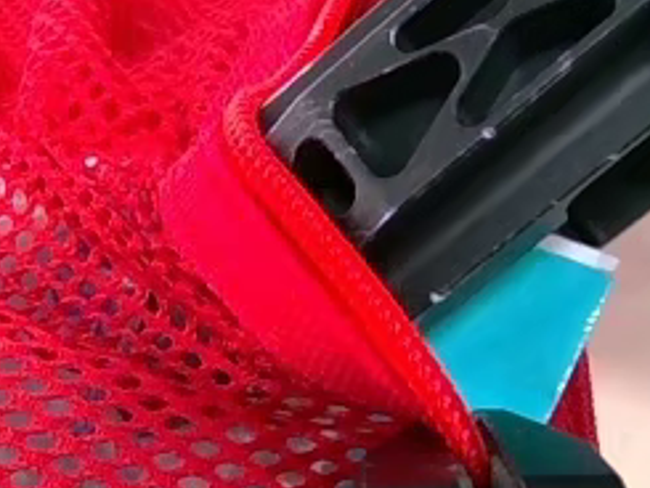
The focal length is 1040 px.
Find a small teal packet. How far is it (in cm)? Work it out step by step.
Pixel: (518, 322)
Edge pixels: (464, 293), (583, 353)
Size in the image = sqrt((583 - 464)^2 + (353 - 293)^2) = 133 px
True size ≈ 1.3 cm
Distance from the camera = focal length * true size / size in the image = 1040 * 1.3 / 133 = 10.2 cm
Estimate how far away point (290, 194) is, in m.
0.09
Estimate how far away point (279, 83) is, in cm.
10.7
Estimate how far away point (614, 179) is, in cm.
10.1
